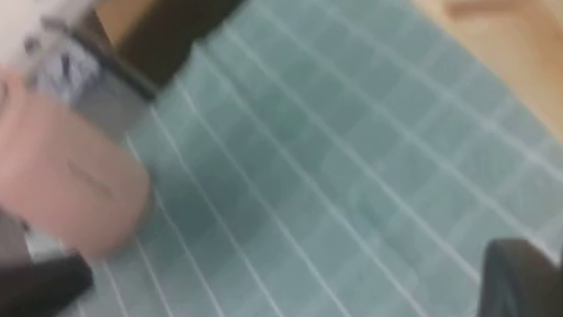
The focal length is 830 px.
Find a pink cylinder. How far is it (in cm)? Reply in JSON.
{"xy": [48, 168], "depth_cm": 75.1}
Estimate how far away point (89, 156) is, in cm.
78.1
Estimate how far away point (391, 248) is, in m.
0.589
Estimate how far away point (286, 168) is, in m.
0.719
